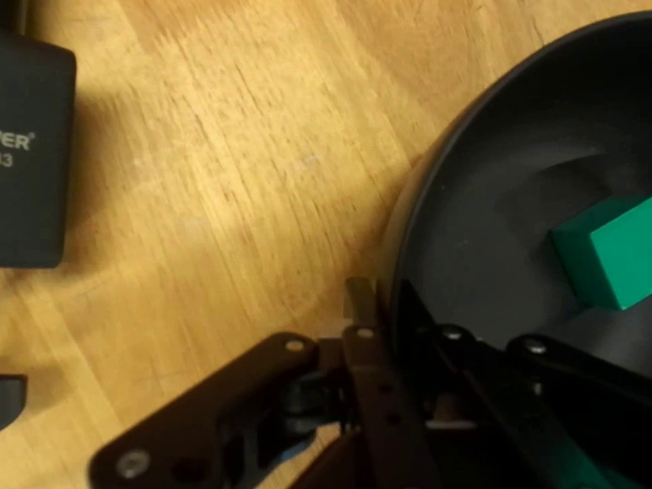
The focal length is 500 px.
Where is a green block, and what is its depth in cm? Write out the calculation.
Pixel: (623, 255)
Edges: (598, 203), (642, 299)
Apparent size = √((642 − 598)² + (299 − 203)²) = 106 px
True size ≈ 3.8 cm
Distance from the camera = focal length × true size / apparent size = 500 × 3.8 / 106 = 17.9 cm
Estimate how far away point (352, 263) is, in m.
0.207
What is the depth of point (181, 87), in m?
0.197
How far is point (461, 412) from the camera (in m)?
0.105
